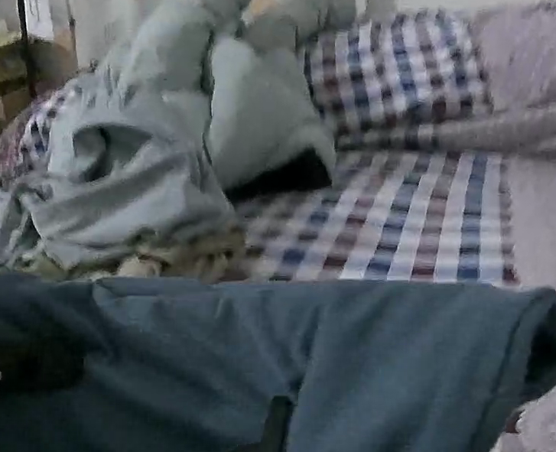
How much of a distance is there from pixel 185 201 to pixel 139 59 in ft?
1.129

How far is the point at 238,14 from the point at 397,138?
1.239 ft

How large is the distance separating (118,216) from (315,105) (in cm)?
49.9

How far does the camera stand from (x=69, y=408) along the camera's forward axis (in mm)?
150

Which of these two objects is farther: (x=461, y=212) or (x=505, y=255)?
(x=461, y=212)

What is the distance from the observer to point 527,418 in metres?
0.301

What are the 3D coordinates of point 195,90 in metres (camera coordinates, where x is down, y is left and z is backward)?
(-0.213, 0.132, -0.714)

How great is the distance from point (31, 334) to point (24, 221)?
456 mm

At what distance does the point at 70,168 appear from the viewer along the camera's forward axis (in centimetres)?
65.7

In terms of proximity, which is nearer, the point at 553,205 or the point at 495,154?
the point at 553,205

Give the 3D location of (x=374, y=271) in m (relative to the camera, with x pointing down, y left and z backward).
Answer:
(0.049, -0.105, -0.508)

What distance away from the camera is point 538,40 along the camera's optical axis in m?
0.720

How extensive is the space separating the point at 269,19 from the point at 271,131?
31.4 centimetres

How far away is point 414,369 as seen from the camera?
0.083m

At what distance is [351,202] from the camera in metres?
0.660

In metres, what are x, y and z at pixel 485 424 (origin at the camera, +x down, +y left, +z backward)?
(0.033, -0.034, -0.068)

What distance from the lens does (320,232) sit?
59.3cm

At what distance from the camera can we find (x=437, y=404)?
74 mm

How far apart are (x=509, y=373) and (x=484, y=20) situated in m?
0.935

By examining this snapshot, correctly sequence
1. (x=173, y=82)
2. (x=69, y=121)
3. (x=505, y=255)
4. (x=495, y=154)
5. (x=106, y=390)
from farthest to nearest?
(x=69, y=121) → (x=495, y=154) → (x=173, y=82) → (x=505, y=255) → (x=106, y=390)

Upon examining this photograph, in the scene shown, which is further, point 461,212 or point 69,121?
point 69,121

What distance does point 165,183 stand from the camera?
0.491 metres

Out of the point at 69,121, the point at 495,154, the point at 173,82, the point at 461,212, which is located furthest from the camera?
the point at 69,121
